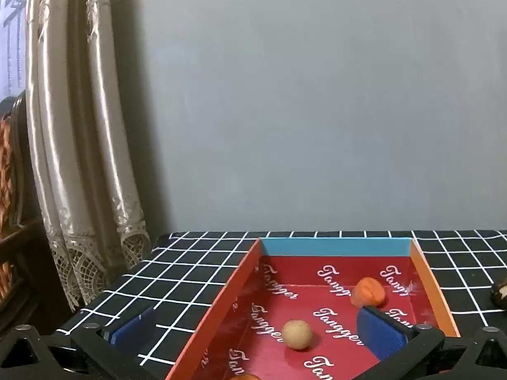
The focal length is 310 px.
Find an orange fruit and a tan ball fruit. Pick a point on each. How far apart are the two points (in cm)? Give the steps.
Orange fruit: at (370, 291), depth: about 27.2 cm
Tan ball fruit: at (298, 333), depth: about 22.8 cm
Gap across the image: about 7.8 cm
Depth gap = 27.2 - 22.8 = 4.4 cm
Distance = sqrt(gap across the image^2 + depth gap^2) = sqrt(7.8^2 + 4.4^2) = 9.0 cm
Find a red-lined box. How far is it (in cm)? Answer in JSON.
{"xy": [216, 310], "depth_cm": 21.9}
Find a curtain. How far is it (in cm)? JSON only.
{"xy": [71, 133], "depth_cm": 47.0}
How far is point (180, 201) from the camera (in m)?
0.602
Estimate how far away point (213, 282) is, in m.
0.369
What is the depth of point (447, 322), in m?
0.169
